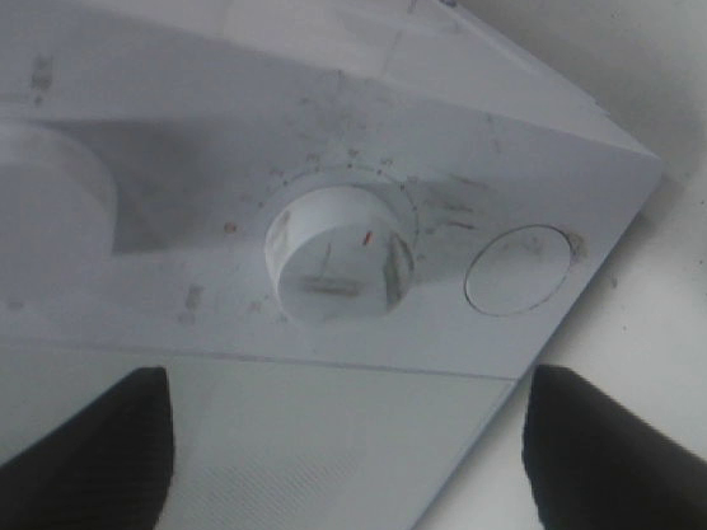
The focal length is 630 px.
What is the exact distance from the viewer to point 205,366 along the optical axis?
188 mm

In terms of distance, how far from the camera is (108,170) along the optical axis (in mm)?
141

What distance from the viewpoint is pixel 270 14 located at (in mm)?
163

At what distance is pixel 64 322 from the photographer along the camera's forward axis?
16.5cm

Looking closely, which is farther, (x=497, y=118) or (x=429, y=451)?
(x=429, y=451)

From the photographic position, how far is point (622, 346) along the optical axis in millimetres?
213

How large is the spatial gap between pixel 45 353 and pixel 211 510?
95 mm

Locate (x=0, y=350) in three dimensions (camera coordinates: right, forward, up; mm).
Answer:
(-91, 165, -22)

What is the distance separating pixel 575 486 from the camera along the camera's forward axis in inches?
3.99

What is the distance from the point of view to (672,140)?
0.678 ft

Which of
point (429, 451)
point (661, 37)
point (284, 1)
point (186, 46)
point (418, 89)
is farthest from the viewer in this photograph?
point (429, 451)

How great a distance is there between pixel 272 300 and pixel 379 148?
53 mm

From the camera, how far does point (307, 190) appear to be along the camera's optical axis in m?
0.16

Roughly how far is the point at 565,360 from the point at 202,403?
0.13 meters

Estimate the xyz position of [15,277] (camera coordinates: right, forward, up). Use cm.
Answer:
(-7.2, 13.5, -0.3)

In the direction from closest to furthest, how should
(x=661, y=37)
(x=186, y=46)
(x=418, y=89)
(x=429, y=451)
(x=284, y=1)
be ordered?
(x=186, y=46), (x=418, y=89), (x=284, y=1), (x=661, y=37), (x=429, y=451)

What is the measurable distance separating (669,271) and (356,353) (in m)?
0.10

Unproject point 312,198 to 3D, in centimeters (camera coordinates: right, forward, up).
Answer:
(-1.0, 15.7, 1.6)

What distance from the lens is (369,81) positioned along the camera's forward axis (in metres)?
0.15

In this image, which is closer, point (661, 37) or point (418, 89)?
point (418, 89)

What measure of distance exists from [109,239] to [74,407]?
0.240 feet

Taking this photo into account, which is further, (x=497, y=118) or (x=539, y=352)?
(x=539, y=352)

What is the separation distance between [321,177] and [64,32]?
6.4 centimetres
